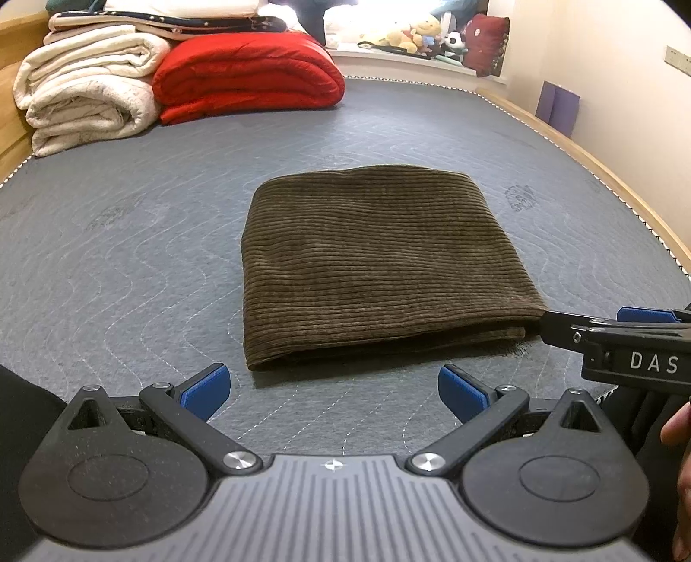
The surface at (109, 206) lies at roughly 483 millimeters from the camera.
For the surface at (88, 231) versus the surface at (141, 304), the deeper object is the surface at (88, 231).
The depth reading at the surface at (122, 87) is 628 millimeters.
